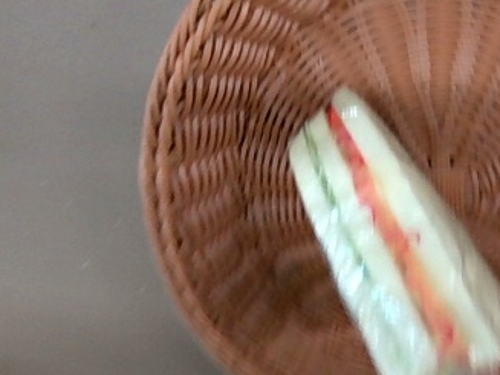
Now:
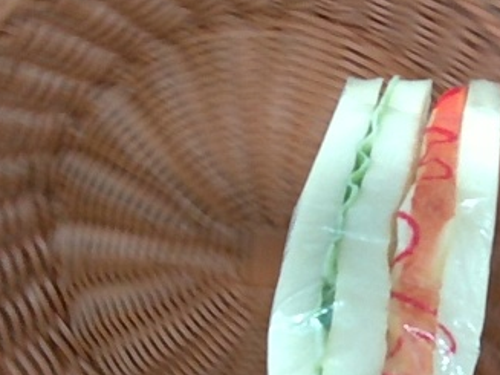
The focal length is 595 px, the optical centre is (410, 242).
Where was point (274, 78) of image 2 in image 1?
[406, 38]
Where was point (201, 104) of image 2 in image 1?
[346, 77]
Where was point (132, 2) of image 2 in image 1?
[280, 2]
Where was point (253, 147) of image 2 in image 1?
[398, 104]
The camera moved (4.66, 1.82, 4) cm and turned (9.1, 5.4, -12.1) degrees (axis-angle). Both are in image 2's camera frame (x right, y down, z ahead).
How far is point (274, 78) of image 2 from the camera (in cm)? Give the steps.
In image 1: (406, 38)
Lens distortion: small
With the camera's turn undone = (406, 38) rotated by (-9.1, -5.4, 12.1) degrees = (383, 136)
Shift in x = 383 - 274 = 109 px
Pixels from centre = 383 - 410 = -27 px
Depth = (focal length · move right - pixels from centre · move ahead) / shift = (595 · 4.66 - (-27) · 4) / 109 = (2772.7 - (-108)) / 109 = 2880.7 / 109 = 26.4 cm
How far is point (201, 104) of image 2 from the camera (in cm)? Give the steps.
In image 1: (346, 77)
Lens distortion: small
With the camera's turn undone = (346, 77) rotated by (-9.1, -5.4, 12.1) degrees = (318, 158)
Shift in x = 318 - 201 = 117 px
Pixels from centre = 318 - 410 = -92 px
Depth = (focal length · move right - pixels from centre · move ahead) / shift = (595 · 4.66 - (-92) · 4) / 117 = (2772.7 - (-368)) / 117 = 3140.7 / 117 = 26.8 cm
